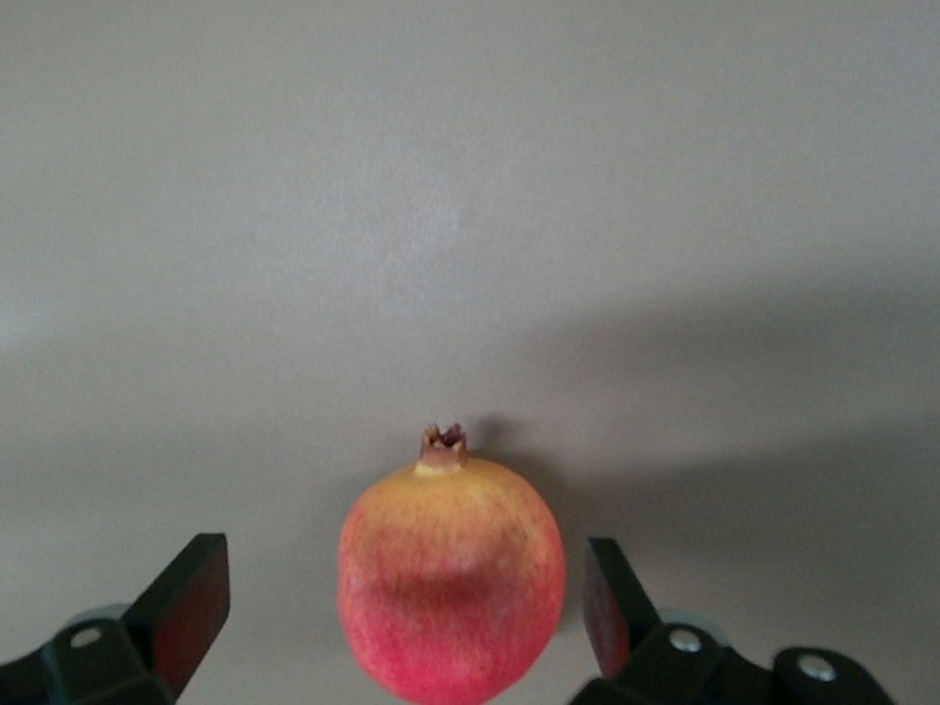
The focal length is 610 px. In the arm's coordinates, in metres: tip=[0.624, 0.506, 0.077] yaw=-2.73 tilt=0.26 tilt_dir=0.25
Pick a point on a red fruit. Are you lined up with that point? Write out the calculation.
Red fruit: pixel (451, 600)
Spot straight below the gripper: (426, 531)
Offset right in the image ≈ 0.009 m
Offset up in the image ≈ -0.018 m
Image right, in the arm's axes = (cos(yaw), sin(yaw)) = (cos(-2.73), sin(-2.73)) = (-0.916, -0.400)
Image up, in the arm's axes = (-sin(yaw), cos(yaw)) = (0.400, -0.916)
Move = offset right · image right + offset up · image up = 0.009 · (-0.916, -0.400) + (-0.018) · (0.400, -0.916) = (-0.015, 0.013) m
Goal = tip + move = (0.624, 0.506) + (-0.015, 0.013) = (0.609, 0.519) m
Length of the move = √((-0.015)² + 0.013²) = 0.01985 m
Lined up (within 0.02 m)? 0.01985 < 0.02, so yes
